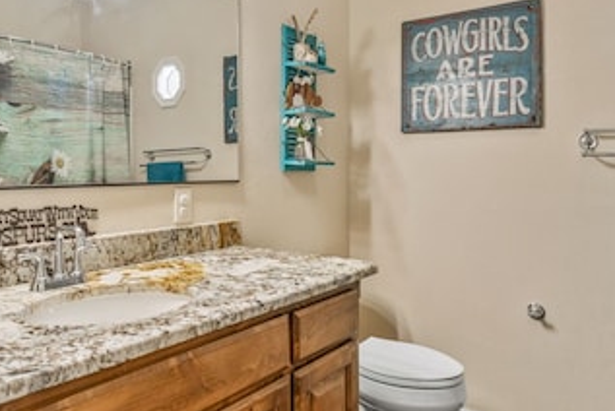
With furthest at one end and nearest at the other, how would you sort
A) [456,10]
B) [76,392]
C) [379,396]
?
[456,10] → [379,396] → [76,392]

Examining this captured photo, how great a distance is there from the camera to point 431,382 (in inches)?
72.4

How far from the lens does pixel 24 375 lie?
28.2 inches

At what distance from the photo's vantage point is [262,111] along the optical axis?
2035 mm

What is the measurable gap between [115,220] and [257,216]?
64 cm

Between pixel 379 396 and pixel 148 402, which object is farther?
pixel 379 396

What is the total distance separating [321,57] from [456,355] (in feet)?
4.75

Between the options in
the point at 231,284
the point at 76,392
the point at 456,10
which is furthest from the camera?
the point at 456,10

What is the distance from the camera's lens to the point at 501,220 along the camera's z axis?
2.22 metres

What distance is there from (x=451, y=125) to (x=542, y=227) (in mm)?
561

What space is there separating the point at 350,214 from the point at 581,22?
128cm

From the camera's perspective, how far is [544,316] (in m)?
2.16

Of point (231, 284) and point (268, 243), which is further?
point (268, 243)

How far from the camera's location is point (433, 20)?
231cm

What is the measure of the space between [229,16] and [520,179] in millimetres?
1333

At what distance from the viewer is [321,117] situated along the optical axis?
7.62ft

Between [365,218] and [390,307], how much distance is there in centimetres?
44

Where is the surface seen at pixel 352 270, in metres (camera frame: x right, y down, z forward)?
(0.12, 0.18, 1.50)

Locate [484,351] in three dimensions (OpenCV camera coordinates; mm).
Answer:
(747, 618, 2306)

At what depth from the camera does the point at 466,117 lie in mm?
2259

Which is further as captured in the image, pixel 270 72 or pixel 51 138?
pixel 270 72

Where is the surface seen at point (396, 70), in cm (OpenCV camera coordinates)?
(41, -64, 243)

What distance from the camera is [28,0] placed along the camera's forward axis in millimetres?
1296
